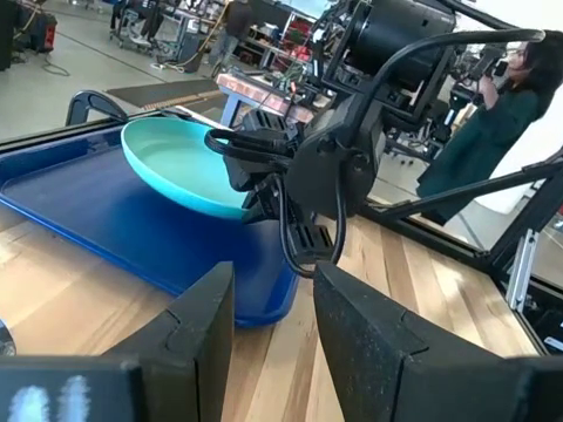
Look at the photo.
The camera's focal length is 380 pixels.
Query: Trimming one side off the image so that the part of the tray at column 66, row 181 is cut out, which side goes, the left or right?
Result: left
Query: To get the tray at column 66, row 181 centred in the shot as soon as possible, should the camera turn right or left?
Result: left
